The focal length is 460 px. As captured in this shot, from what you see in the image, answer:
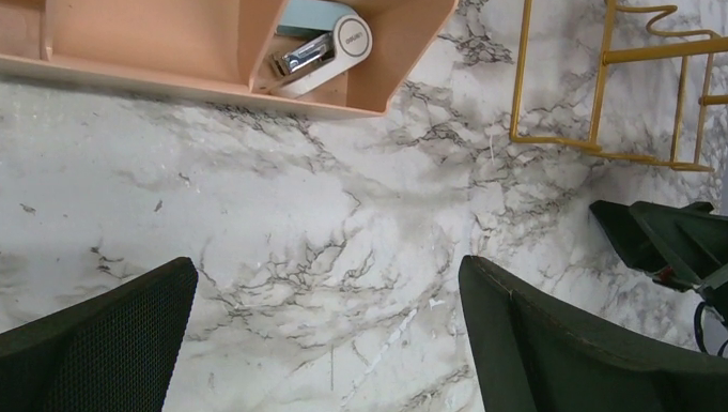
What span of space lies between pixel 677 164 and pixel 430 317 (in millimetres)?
439

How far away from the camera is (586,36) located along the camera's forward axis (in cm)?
45.6

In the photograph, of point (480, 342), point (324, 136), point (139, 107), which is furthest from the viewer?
point (324, 136)

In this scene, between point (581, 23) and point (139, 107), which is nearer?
point (139, 107)

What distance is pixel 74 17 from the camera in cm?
18.1

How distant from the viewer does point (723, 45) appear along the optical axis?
1.116 feet

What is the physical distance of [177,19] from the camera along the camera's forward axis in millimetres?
204

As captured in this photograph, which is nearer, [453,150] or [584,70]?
[453,150]

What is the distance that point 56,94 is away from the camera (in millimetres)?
202

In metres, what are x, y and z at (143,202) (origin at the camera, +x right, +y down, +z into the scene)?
(-0.111, -0.002, 0.229)

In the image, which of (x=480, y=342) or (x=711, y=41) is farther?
(x=711, y=41)

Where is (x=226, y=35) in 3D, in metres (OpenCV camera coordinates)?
(-0.065, -0.080, 0.217)

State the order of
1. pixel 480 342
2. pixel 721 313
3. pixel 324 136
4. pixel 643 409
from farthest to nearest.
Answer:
1. pixel 721 313
2. pixel 324 136
3. pixel 480 342
4. pixel 643 409

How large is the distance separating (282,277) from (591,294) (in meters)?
0.384

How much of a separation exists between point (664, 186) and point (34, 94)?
2.198ft

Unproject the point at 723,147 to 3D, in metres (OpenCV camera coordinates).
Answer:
(0.545, -0.089, 0.715)

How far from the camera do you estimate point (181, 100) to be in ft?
0.770

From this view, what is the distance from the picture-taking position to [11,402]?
65mm

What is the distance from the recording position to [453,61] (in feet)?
1.148

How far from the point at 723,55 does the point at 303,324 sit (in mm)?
735

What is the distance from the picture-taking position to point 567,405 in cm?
8.0

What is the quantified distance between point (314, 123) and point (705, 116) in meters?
0.633

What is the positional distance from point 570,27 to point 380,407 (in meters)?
0.376
